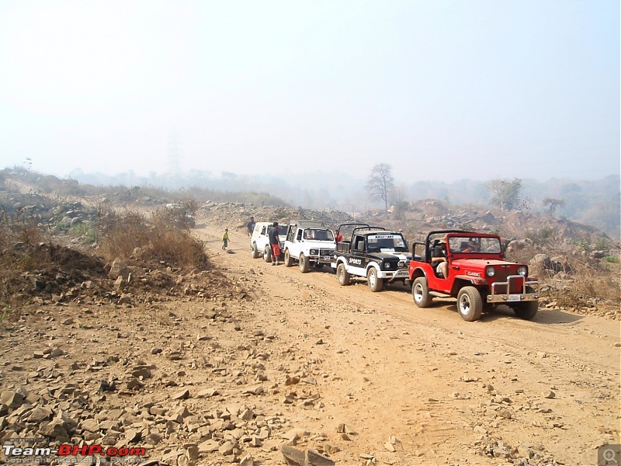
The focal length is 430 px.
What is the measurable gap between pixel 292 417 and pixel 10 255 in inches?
308

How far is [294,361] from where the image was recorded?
6621mm

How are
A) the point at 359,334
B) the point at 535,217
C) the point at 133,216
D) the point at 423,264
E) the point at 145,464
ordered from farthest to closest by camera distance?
1. the point at 535,217
2. the point at 133,216
3. the point at 423,264
4. the point at 359,334
5. the point at 145,464

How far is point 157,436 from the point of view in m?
4.14

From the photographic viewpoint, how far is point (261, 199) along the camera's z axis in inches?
2306

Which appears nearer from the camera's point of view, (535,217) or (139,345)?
(139,345)

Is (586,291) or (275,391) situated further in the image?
(586,291)

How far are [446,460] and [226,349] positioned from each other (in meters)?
4.09

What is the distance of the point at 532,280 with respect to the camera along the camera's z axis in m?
9.10

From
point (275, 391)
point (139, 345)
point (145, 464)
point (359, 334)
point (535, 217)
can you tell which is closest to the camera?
point (145, 464)

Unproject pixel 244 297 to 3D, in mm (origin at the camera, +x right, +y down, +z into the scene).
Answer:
(-1653, 1633, 10867)

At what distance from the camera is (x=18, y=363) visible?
560 centimetres

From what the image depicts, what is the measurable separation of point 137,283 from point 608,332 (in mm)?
9871

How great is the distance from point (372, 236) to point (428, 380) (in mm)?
8427

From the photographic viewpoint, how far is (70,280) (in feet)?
30.3

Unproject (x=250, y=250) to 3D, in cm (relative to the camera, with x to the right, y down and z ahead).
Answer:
(-339, 98, 2430)

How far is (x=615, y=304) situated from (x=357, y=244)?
23.1 feet

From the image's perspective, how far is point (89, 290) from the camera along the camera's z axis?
898 cm

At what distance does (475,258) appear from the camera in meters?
10.3

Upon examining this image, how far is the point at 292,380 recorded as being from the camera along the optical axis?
5.70m

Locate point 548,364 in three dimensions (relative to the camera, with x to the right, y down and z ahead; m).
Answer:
(3.56, 1.97, 6.45)

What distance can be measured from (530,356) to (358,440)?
4.00 meters

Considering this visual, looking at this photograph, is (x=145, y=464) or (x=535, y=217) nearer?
(x=145, y=464)
